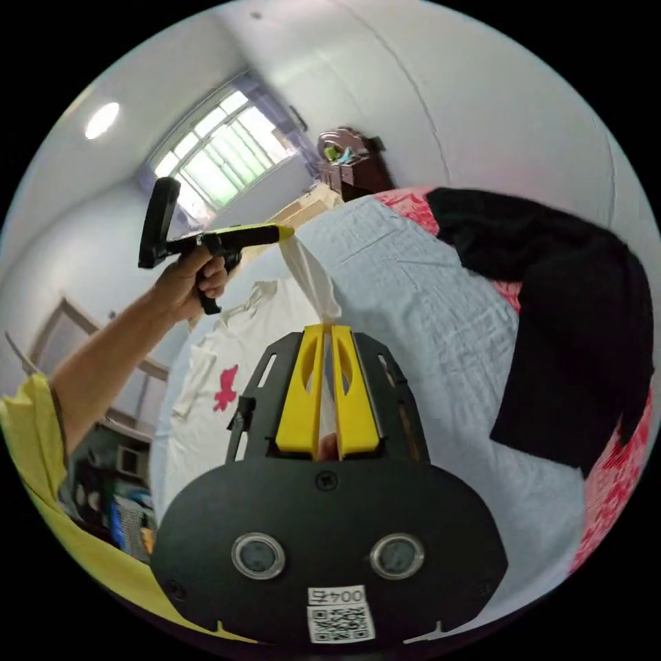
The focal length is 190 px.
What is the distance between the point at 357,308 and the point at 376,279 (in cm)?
8.8

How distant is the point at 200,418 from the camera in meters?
0.452

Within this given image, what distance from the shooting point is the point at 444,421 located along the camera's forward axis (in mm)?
217

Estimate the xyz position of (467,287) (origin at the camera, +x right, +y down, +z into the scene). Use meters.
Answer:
(0.247, -0.090, 0.295)

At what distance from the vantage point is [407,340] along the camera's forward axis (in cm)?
30.6

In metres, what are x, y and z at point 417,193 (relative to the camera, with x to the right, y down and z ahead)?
(0.313, -0.520, 0.548)

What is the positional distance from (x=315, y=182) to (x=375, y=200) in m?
3.580

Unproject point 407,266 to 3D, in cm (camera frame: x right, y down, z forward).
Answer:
(16.7, -15.6, 39.1)

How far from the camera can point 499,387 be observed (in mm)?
198

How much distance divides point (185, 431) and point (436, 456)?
26.25 inches

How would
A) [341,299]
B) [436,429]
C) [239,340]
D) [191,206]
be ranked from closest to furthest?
[436,429] → [341,299] → [239,340] → [191,206]

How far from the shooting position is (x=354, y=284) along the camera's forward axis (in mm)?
442

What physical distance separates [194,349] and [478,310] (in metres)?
0.978

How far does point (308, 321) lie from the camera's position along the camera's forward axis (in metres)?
0.434

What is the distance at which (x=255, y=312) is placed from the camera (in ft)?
1.976

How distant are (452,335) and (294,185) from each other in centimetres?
434.0

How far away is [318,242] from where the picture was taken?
0.664 metres

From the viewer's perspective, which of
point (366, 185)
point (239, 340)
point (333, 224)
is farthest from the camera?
point (366, 185)

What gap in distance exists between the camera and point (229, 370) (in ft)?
1.618

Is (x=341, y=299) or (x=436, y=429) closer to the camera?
(x=436, y=429)

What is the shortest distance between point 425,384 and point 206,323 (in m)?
0.936

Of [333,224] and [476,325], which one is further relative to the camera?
[333,224]
